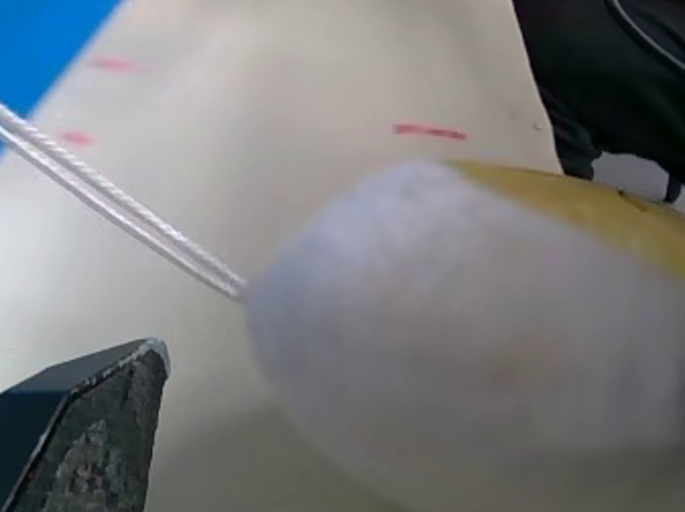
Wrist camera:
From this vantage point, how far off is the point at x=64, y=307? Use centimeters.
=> 15.0
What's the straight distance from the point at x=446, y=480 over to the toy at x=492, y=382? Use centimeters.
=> 1.7
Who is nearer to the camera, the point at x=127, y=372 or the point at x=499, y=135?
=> point at x=127, y=372
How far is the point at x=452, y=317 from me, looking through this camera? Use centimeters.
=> 8.5
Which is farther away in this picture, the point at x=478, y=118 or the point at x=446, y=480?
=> point at x=478, y=118
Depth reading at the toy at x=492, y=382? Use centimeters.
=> 8.5
